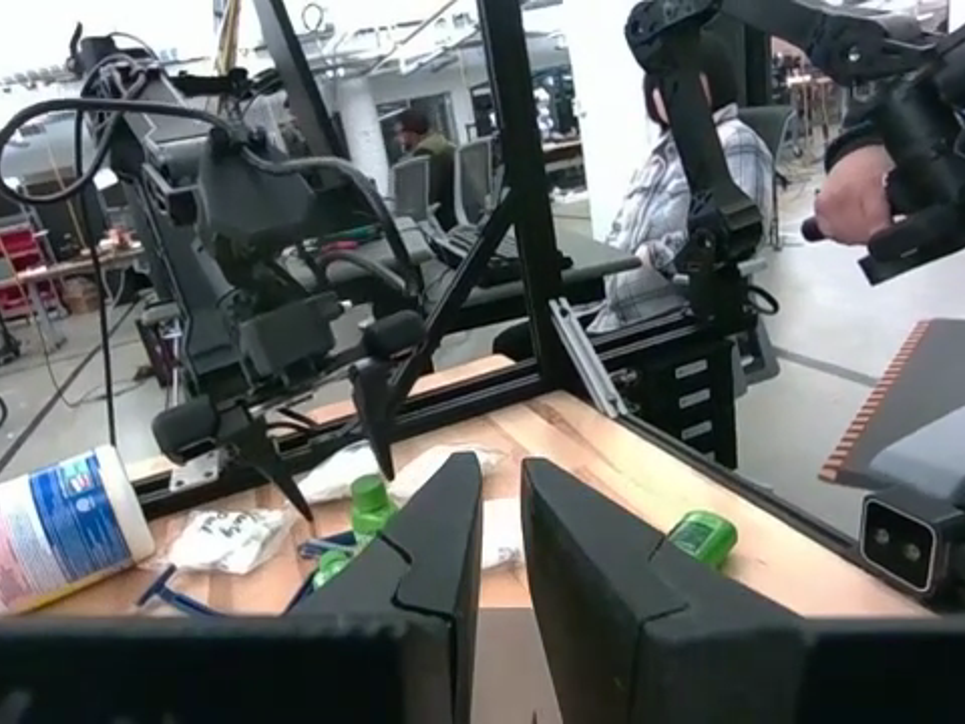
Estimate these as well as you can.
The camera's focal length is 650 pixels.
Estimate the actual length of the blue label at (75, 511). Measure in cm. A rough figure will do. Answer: 9 cm
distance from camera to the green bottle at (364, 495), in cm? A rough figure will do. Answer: 43 cm
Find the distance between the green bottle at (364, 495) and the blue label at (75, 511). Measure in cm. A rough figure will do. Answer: 27 cm
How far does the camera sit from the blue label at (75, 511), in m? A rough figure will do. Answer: 0.52 m
